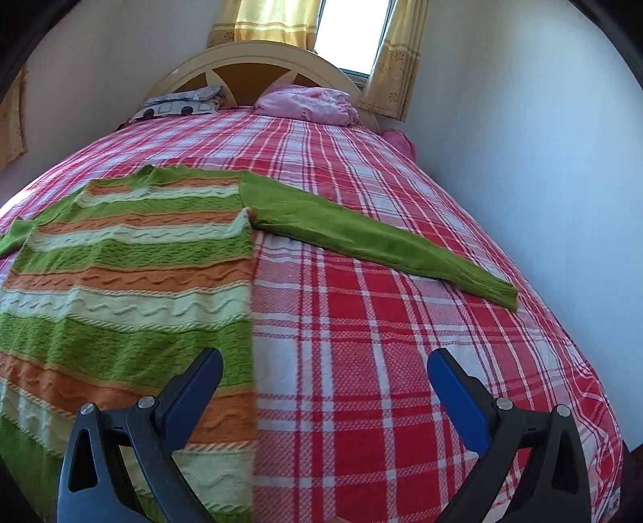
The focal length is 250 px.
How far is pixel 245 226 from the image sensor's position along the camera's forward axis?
25.0 centimetres

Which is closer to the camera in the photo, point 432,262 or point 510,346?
point 510,346

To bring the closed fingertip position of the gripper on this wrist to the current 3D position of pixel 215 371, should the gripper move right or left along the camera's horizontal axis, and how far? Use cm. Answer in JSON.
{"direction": "left", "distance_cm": 5.0}

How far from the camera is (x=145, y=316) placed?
15.5 centimetres

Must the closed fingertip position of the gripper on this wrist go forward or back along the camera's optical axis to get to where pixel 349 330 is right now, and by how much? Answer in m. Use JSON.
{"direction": "forward", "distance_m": 0.066}

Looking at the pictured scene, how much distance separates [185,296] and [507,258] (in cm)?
59.4

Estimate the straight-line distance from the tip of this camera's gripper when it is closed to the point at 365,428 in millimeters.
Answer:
68

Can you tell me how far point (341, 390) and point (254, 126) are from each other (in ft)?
3.19

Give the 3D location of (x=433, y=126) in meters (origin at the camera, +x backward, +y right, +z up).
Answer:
(-1.585, 0.881, 1.221)

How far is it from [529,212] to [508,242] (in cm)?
23.1

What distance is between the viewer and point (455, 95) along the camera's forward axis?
138.1 cm

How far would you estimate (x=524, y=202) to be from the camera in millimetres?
967

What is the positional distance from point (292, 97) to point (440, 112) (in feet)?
4.05

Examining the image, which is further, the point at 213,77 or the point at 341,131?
the point at 213,77

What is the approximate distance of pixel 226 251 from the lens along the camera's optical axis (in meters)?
0.23

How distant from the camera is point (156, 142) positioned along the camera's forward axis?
56.6 centimetres

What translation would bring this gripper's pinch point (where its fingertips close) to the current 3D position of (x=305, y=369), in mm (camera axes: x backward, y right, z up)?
(-35, -15, -28)

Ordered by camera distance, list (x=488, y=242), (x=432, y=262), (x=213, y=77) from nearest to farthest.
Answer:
1. (x=432, y=262)
2. (x=488, y=242)
3. (x=213, y=77)

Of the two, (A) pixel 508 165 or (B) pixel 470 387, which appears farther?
(A) pixel 508 165

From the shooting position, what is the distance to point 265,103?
1.08 m

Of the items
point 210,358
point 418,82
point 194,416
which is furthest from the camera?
point 418,82

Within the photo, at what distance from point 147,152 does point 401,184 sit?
2.234ft

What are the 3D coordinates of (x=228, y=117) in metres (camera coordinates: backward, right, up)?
(-0.956, -0.469, 0.778)

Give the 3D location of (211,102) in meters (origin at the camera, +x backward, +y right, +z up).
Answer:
(-1.110, -0.690, 1.066)

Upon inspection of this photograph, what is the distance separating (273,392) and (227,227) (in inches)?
7.68

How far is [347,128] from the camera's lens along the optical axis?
1.11 meters

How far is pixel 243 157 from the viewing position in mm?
471
